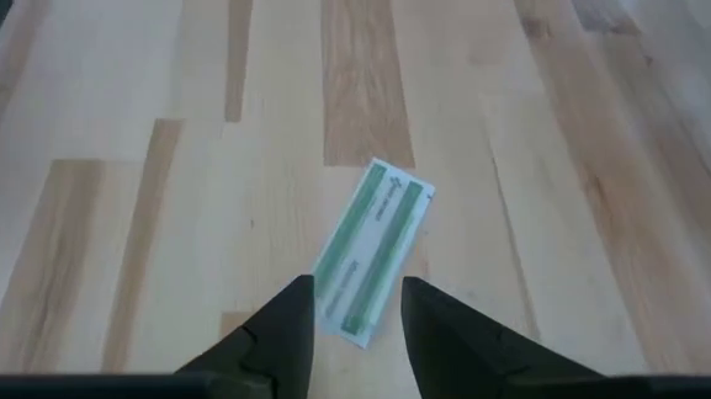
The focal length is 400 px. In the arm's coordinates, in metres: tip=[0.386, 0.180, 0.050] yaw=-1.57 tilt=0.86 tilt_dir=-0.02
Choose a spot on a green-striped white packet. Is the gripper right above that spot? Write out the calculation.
Green-striped white packet: pixel (367, 246)
Going straight down, the gripper lands at: (343, 340)
Gap right in the image ~ 0.012 m
Gap up in the image ~ 0.042 m
Image right, in the arm's axes = (cos(yaw), sin(yaw)) = (cos(-1.57), sin(-1.57)) = (0.001, -1.000)
Image up, in the arm's axes = (-sin(yaw), cos(yaw)) = (1.000, 0.001)
Move = gap right * image right + gap up * image up = 0.012 * (0.001, -1.000) + 0.042 * (1.000, 0.001) = (0.042, -0.012) m
Target = tip + move = (0.386, 0.180) + (0.042, -0.012) = (0.428, 0.168) m
Length of the move = sqrt(0.042**2 + (-0.012)**2) = 0.044 m
Lined up (within 0.02 m)? 0.044 >= 0.02, so no
